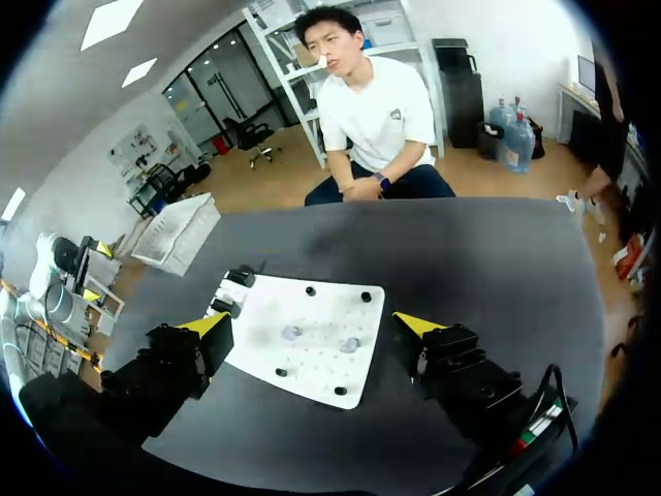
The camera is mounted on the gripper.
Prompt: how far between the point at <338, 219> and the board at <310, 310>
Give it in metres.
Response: about 0.2 meters

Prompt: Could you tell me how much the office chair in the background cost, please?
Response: I can't tell its price from the photo.

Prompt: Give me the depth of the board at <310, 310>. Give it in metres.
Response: about 0.3 meters

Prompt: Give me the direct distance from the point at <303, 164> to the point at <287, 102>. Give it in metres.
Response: about 1.8 meters

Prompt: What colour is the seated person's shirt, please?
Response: White

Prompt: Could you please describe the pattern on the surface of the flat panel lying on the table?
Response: Small dots or holes

